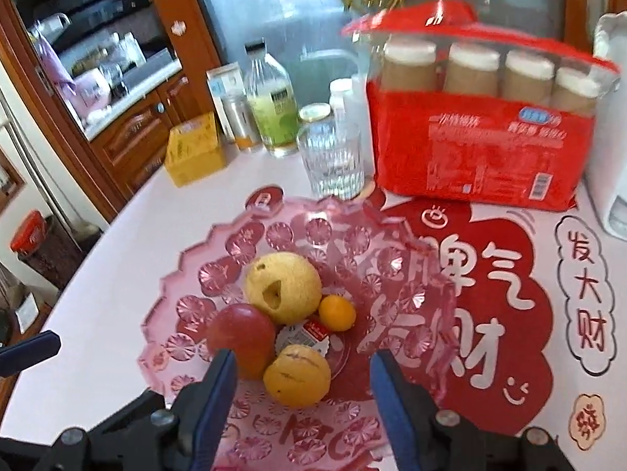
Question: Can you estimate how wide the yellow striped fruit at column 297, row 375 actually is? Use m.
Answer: 0.05 metres

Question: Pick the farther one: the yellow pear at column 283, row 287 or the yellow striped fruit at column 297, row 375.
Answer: The yellow pear

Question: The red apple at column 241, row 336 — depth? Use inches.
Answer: 10 inches

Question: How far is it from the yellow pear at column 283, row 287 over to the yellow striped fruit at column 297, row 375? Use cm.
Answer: 8 centimetres

